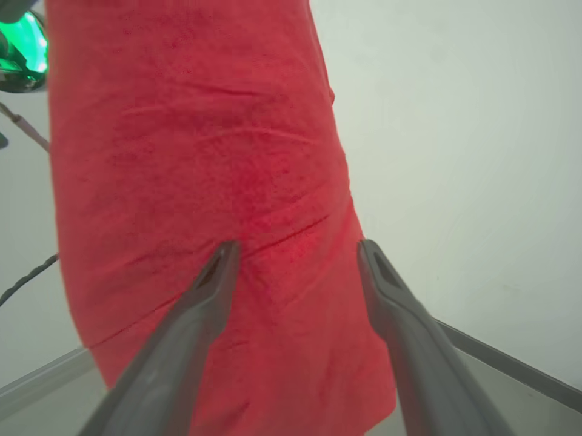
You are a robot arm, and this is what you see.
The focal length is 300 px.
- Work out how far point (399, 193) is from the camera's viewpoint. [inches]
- 24.9 inches
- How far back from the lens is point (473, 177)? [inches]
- 19.7 inches
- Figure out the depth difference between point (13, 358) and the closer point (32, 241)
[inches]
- 12.0 inches
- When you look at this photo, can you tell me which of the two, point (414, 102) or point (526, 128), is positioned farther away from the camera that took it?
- Point (414, 102)
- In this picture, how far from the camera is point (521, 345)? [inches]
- 21.1 inches
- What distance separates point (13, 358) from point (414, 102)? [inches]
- 50.5 inches
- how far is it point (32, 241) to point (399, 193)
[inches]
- 28.8 inches
